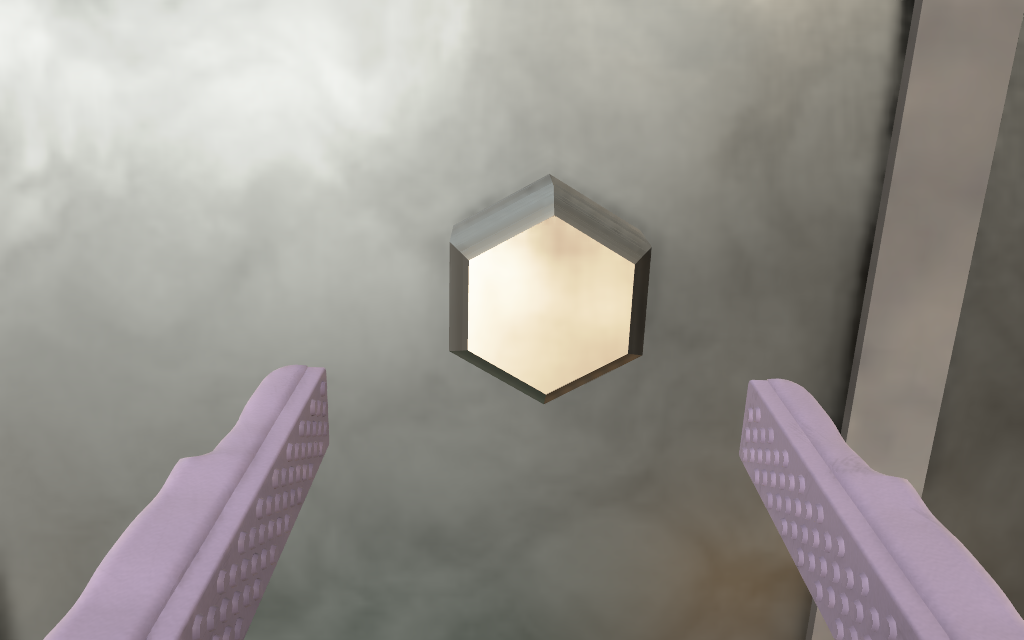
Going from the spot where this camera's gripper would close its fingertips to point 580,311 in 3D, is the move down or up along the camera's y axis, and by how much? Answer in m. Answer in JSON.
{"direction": "up", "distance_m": 0.021}

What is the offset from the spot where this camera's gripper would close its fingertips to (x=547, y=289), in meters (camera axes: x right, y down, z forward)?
(0.006, -0.027, 0.084)

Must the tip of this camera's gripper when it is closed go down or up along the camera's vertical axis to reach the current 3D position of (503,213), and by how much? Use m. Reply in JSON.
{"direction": "up", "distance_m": 0.049}

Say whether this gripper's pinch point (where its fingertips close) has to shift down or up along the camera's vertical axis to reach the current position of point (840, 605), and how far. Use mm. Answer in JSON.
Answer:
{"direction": "down", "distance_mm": 21}

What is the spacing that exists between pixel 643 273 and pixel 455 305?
5.7 cm

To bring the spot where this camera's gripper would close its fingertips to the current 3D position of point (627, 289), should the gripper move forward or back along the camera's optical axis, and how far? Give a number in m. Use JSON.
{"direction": "forward", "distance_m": 0.085}

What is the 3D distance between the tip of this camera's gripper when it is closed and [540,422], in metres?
0.13

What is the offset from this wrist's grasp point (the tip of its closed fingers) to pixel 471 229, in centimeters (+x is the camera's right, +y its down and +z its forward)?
(-1.7, -4.5, 8.7)

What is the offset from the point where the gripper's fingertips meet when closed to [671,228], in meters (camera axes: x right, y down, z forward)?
(0.047, -0.048, 0.110)

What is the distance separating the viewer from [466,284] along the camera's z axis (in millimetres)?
252

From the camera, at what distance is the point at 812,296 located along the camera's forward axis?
28.5 centimetres

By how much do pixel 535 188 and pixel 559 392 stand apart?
6.4 cm

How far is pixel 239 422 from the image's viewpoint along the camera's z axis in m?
0.14

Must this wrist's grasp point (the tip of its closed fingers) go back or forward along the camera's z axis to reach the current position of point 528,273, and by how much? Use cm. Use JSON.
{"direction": "forward", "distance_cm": 8.3}

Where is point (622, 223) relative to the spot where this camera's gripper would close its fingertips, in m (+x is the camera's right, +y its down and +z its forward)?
(0.030, -0.048, 0.098)

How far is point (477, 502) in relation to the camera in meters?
0.31

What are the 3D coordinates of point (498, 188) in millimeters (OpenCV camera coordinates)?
(-4, -42, 272)

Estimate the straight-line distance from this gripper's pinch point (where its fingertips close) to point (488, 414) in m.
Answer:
0.13

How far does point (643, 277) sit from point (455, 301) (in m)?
0.06

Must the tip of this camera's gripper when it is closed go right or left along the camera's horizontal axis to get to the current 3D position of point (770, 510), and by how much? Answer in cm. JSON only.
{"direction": "right", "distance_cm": 4.0}
